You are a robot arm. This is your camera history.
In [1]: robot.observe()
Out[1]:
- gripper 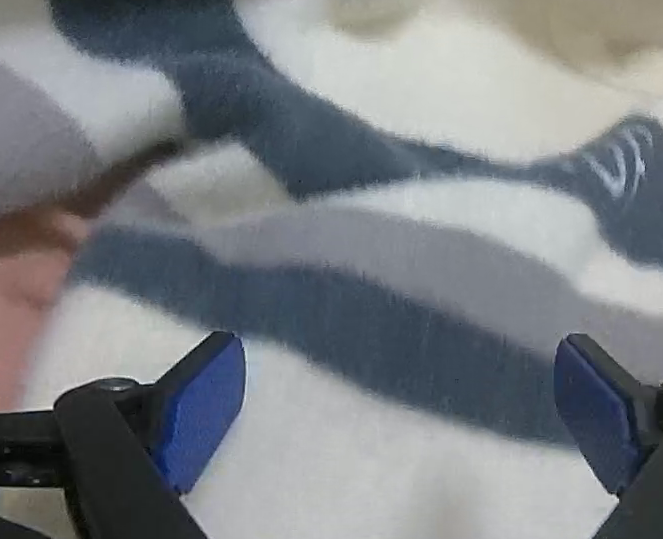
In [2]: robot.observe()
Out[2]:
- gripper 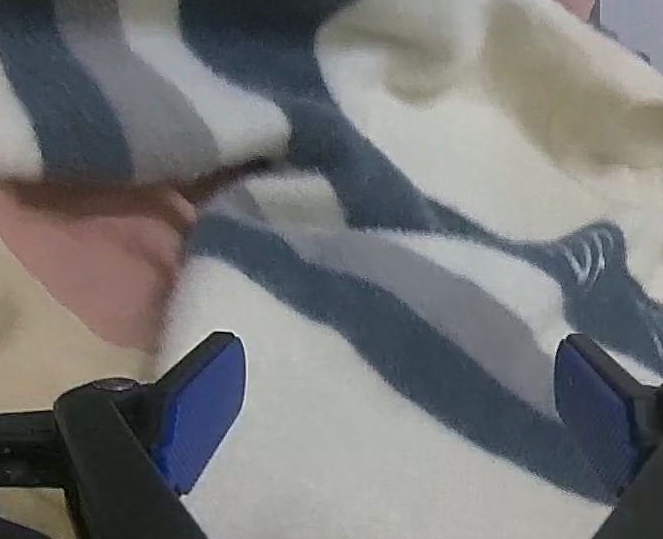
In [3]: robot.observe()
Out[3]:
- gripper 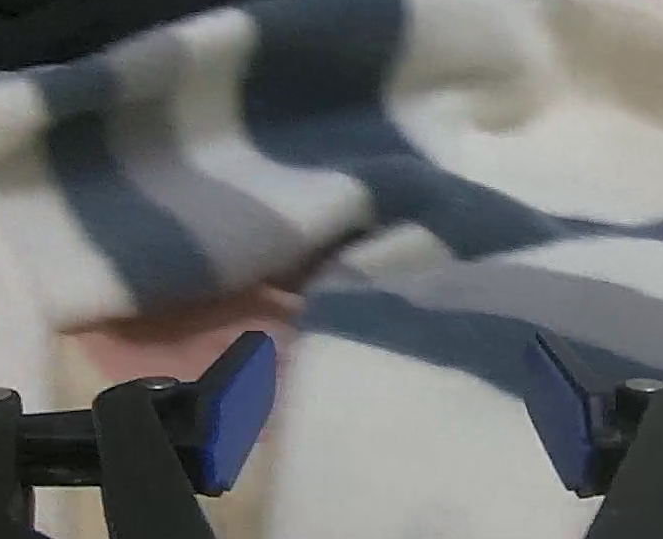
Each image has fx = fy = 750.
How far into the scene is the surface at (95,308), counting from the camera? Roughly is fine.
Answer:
about 10 inches
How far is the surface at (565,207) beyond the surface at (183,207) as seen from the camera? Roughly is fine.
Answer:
about 3 inches
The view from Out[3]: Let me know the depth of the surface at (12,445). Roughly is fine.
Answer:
about 3 inches
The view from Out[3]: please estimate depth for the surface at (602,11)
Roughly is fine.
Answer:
about 16 inches
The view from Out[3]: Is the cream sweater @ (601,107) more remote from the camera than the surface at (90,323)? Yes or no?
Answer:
yes
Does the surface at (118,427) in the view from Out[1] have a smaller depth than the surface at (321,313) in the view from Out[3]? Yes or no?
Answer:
yes
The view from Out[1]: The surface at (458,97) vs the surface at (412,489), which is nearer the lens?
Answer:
the surface at (412,489)
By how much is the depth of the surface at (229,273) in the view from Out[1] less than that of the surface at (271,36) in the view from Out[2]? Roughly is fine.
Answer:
6 inches
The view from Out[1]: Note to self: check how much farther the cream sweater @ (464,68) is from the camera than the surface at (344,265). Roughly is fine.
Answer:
about 6 inches
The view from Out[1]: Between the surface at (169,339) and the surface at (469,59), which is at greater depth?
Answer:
the surface at (469,59)
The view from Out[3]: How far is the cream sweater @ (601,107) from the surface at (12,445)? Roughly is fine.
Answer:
about 17 inches
